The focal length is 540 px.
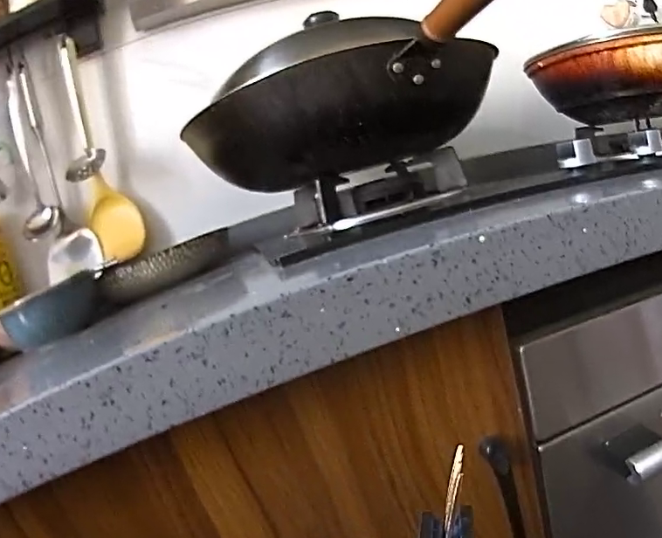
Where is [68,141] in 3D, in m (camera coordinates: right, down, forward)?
(-0.409, -0.213, 0.750)

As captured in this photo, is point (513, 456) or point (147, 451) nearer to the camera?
point (147, 451)

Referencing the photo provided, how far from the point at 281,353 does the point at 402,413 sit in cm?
9.3

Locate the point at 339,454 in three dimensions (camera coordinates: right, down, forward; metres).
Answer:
(0.003, 0.110, 0.309)

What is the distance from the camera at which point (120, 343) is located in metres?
0.310

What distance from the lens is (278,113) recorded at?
46.7 cm

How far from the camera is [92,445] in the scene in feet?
0.830

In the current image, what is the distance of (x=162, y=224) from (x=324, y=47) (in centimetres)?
45.9

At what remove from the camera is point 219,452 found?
294 mm

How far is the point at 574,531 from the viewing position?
0.352m

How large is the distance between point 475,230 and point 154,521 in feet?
0.834

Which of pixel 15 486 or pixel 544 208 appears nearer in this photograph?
pixel 15 486

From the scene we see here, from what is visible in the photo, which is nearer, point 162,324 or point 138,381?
point 138,381

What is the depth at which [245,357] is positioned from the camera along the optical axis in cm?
26.6

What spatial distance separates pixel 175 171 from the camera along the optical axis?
821 mm

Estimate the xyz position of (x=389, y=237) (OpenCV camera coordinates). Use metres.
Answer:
(0.039, -0.021, 0.357)

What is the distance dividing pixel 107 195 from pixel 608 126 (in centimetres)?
74.7

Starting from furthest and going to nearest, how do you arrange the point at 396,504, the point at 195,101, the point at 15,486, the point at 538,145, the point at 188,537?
the point at 538,145, the point at 195,101, the point at 396,504, the point at 188,537, the point at 15,486

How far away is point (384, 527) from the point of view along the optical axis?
12.58 inches

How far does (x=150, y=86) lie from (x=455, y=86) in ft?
1.723

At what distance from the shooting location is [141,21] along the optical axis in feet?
2.474

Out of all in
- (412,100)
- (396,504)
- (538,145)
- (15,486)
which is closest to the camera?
(15,486)

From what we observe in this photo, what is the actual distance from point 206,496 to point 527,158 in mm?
790
